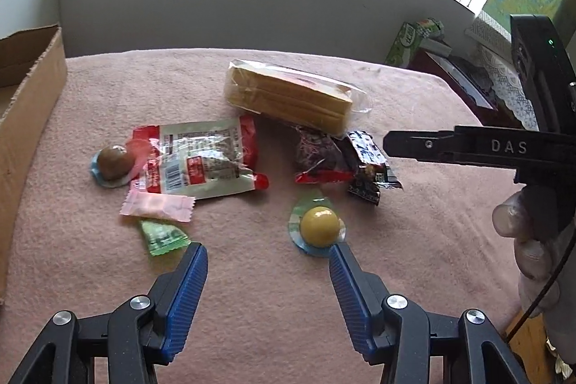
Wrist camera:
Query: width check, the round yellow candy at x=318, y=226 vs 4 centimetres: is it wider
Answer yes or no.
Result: no
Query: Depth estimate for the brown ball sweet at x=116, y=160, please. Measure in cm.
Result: about 17.7 centimetres
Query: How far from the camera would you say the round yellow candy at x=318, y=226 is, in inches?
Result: about 7.0 inches
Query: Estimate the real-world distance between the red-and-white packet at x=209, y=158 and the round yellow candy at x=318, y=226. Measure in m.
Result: about 0.089 metres
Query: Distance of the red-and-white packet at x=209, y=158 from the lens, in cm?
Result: about 19.7 centimetres
